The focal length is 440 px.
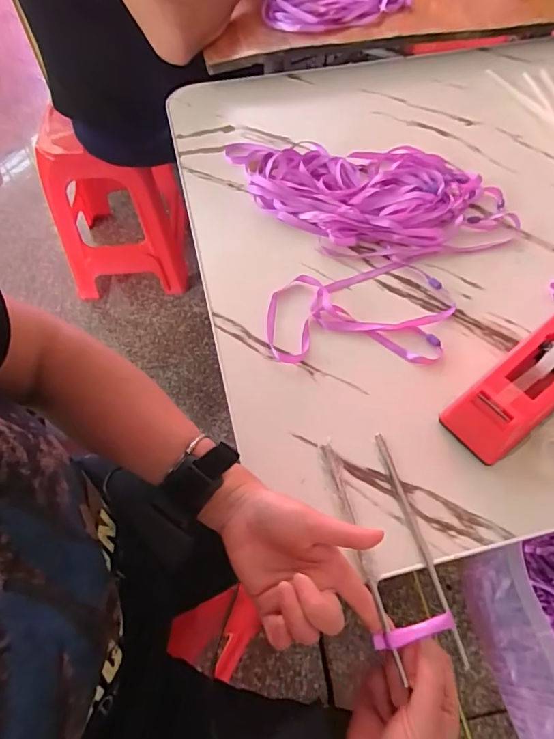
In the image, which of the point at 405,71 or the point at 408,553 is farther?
the point at 405,71

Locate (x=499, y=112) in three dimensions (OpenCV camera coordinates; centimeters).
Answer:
(35.1, -40.6, 69.3)

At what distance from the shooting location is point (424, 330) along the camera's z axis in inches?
18.42

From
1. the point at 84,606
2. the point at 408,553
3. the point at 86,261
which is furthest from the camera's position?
the point at 86,261

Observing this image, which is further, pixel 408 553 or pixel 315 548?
pixel 408 553

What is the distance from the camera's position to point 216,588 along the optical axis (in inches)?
21.71

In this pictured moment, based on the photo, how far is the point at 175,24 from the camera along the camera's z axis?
72.2 cm

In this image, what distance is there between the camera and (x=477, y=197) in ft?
1.923

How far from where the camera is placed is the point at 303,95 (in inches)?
29.81

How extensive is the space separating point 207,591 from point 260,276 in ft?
1.428

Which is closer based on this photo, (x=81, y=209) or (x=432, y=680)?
(x=432, y=680)

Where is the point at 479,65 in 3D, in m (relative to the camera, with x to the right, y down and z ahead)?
(0.361, -0.541, 0.783)

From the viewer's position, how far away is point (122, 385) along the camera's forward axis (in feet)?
1.153

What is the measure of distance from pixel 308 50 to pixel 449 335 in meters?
0.607

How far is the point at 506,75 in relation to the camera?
0.761 m

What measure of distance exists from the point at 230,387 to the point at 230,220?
308mm

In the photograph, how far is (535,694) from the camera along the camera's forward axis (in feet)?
1.678

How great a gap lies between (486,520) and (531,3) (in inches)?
43.47

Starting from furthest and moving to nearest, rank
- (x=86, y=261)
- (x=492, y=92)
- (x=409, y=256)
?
(x=86, y=261) > (x=492, y=92) > (x=409, y=256)

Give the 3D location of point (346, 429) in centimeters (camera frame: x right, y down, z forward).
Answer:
(6.6, 5.6, 41.2)

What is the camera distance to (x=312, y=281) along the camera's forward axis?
1.655 feet

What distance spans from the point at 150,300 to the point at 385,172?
3.477 feet
